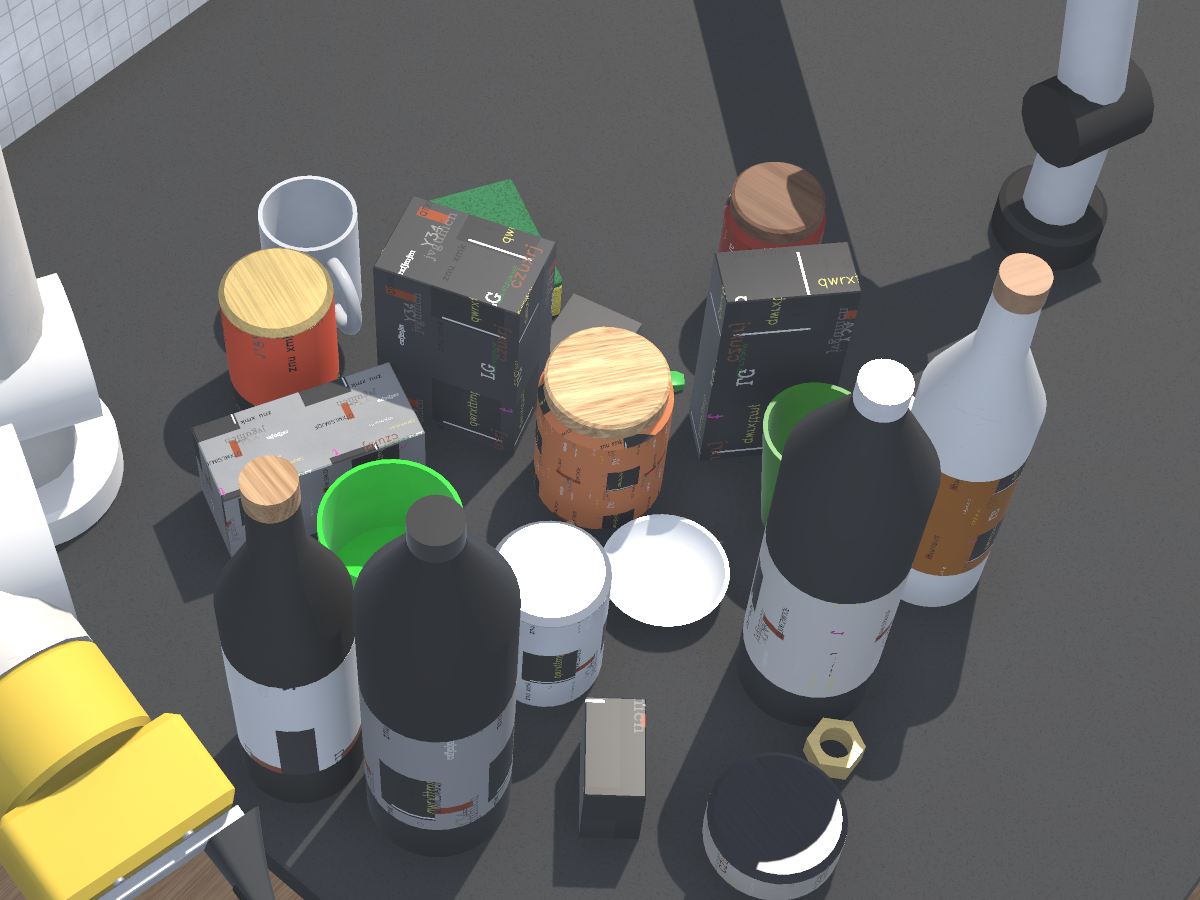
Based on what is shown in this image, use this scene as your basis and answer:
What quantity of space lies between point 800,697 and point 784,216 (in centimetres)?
32.6

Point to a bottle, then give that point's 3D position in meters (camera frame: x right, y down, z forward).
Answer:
[979, 432], at (0.221, -0.010, 1.236)

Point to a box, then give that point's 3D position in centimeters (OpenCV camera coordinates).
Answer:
(768, 338), at (10.7, -7.0, 134.2)

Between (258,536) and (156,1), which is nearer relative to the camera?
(258,536)

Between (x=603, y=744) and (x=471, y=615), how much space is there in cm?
21.5

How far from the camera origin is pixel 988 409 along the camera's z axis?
4.027 ft

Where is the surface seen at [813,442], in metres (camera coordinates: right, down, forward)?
(0.116, -0.004, 1.149)

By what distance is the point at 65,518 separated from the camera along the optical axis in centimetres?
136.1

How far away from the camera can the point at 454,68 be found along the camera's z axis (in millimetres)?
1642

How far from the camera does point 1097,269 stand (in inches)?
61.64

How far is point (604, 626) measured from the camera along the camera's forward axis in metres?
1.30

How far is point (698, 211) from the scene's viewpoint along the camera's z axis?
157.5 centimetres

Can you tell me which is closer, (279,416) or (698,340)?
(279,416)

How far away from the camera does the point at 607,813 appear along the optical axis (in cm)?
126.0

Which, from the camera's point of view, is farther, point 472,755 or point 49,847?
point 472,755

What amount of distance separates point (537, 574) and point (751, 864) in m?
0.21

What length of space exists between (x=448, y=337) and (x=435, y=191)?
0.24m

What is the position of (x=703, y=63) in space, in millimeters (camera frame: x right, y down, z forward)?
(81, -302, 1660)

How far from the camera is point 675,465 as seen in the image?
1.45m
